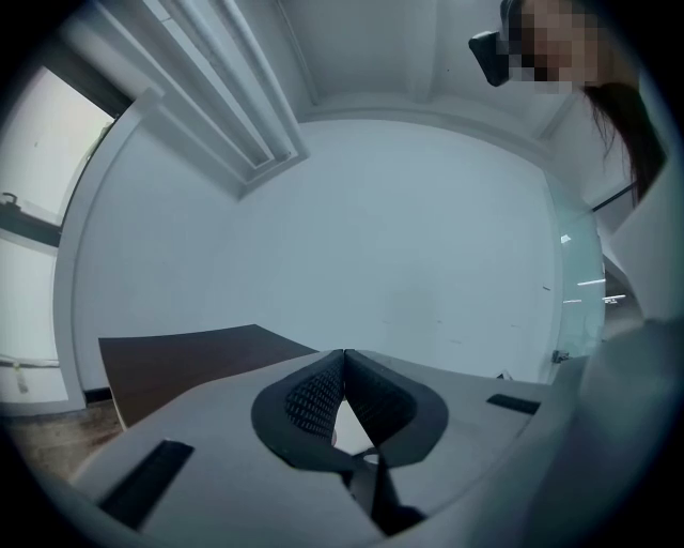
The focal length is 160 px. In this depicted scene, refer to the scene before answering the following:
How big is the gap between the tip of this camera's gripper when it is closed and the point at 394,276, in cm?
82.3

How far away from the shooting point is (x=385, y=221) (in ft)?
3.107

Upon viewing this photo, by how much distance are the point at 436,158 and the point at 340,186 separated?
0.765 metres

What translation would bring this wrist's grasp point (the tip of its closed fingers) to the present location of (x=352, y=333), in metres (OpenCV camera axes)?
(0.041, 0.284, 0.762)

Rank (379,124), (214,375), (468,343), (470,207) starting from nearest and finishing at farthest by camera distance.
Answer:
(214,375) → (468,343) → (470,207) → (379,124)

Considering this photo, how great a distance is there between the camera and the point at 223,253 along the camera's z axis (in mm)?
1147

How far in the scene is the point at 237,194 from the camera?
1.204 meters

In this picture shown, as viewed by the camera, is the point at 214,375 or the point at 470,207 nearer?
the point at 214,375

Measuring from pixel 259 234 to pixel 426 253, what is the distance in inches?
45.11

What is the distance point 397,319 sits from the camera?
843 millimetres

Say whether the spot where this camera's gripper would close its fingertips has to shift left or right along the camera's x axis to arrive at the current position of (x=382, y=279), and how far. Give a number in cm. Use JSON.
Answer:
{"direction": "right", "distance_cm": 21.0}

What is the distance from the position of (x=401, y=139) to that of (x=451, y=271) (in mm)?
1095

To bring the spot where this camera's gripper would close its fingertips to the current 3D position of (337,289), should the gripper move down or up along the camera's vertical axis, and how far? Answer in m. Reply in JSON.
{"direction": "down", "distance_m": 0.041}

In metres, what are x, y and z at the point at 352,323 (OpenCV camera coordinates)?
(0.049, 0.284, 0.881)

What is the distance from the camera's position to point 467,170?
90.4 centimetres

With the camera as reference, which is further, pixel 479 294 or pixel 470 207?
pixel 470 207

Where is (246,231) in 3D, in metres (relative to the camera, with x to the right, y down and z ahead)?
(-0.760, -0.326, 1.134)

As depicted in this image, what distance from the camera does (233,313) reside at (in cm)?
103.6

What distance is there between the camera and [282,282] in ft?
3.285

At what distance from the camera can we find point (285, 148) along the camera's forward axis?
112.6cm

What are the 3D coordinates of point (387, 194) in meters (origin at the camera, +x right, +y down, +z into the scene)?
(0.287, -0.517, 0.974)

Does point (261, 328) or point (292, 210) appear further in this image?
point (292, 210)

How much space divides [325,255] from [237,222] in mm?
855

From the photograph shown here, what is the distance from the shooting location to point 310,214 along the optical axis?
104.9 cm

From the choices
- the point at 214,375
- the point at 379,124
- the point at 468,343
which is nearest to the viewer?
the point at 214,375

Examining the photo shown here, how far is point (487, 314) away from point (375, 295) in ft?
2.275

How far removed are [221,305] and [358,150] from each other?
161.1cm
